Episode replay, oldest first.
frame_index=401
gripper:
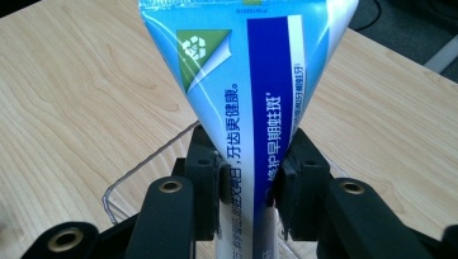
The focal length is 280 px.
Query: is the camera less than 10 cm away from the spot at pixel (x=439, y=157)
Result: No.
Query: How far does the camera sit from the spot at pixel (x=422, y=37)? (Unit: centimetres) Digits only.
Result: 131.4
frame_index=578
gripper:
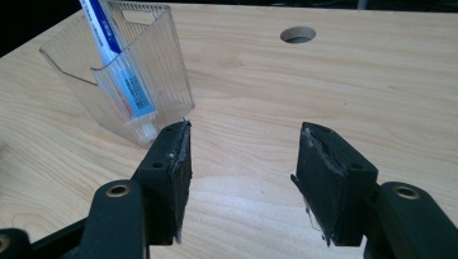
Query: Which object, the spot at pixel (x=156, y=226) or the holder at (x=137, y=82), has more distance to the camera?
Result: holder at (x=137, y=82)
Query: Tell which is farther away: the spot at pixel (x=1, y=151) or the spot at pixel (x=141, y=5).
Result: spot at pixel (x=1, y=151)
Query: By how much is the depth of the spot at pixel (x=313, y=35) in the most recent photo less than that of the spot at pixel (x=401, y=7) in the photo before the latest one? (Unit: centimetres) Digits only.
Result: 104.0
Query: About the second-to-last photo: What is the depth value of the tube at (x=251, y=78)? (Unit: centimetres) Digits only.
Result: 7.6
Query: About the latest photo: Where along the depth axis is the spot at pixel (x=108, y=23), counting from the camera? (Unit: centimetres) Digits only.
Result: 26.0
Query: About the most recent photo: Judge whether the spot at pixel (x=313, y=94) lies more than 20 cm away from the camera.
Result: Yes.
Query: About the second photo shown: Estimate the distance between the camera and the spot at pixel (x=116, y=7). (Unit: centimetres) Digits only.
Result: 29.0
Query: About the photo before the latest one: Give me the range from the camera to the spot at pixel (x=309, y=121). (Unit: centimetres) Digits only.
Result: 27.5
